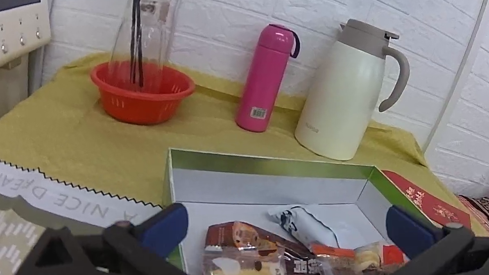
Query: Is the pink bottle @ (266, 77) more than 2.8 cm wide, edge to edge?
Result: Yep
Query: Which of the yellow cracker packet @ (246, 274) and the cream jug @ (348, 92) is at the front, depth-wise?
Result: The yellow cracker packet is in front.
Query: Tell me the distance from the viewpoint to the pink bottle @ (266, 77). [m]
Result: That's 0.542 m.
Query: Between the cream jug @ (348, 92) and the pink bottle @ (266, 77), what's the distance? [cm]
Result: Straight line: 14.9 cm.
